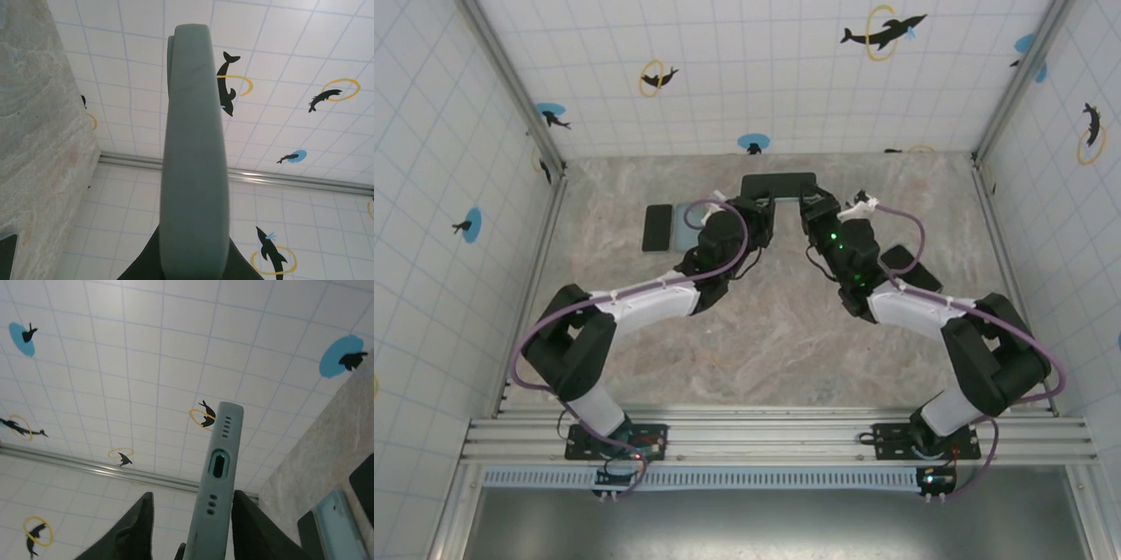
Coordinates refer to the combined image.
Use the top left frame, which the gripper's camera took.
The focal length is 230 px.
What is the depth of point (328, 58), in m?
0.440
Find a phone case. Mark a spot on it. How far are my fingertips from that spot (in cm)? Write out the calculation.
Where the fingertips would meet: pixel (189, 220), depth ≈ 9.6 cm
Phone case: pixel (193, 152), depth ≈ 5.0 cm
Ahead = object depth - fingertip depth = 5.0 - 9.6 = -4.6 cm
Right of the fingertips ≈ 0.0 cm
Down from the fingertips ≈ -3.1 cm
Distance = sqrt(ahead^2 + right^2 + down^2) = sqrt((-4.6)^2 + 0.0^2 + (-3.1)^2) = 5.5 cm
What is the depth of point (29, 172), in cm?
38.8
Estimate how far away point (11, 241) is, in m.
0.349
